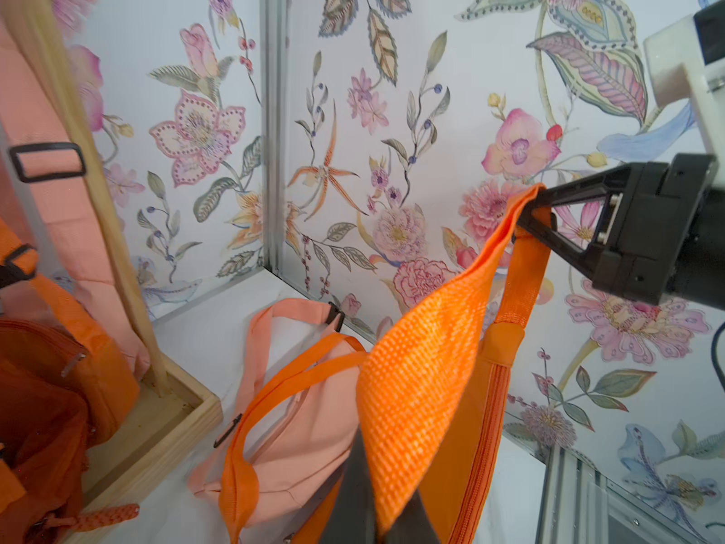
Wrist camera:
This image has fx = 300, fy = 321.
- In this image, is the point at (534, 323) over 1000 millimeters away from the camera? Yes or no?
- No.
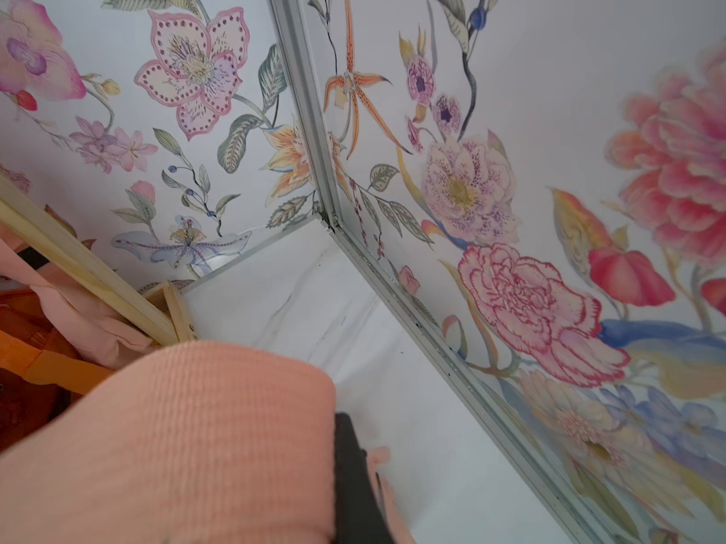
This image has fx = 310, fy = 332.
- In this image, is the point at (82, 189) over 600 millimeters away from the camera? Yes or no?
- No.
